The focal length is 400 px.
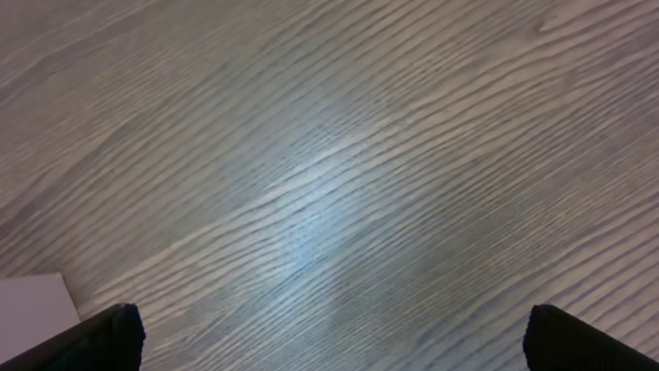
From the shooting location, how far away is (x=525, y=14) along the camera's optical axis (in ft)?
1.15

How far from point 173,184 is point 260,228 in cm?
8.7

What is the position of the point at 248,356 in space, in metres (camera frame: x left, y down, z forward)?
(0.066, 0.139, 0.328)

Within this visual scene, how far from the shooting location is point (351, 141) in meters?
0.35

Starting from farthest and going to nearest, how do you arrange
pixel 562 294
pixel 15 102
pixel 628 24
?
pixel 15 102, pixel 628 24, pixel 562 294

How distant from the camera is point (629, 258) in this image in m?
0.32

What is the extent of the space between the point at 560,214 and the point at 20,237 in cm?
46.4

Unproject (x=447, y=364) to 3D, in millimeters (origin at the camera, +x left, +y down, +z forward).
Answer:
(-92, 140, 317)

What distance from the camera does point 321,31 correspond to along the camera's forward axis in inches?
14.22

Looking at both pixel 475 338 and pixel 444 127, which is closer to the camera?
pixel 475 338

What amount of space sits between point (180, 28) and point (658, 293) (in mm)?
460

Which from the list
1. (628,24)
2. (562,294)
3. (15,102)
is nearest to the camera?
(562,294)

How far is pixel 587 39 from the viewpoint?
0.34 m

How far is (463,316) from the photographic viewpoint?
1.052 feet

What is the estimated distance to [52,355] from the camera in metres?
0.07

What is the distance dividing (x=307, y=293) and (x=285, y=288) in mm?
19

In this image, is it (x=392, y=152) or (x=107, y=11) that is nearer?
(x=392, y=152)

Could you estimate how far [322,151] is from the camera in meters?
0.35

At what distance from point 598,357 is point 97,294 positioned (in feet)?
1.23

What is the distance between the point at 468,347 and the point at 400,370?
5.5 centimetres

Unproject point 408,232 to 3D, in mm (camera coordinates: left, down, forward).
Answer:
(-65, 38, 332)

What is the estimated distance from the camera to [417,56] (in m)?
0.35
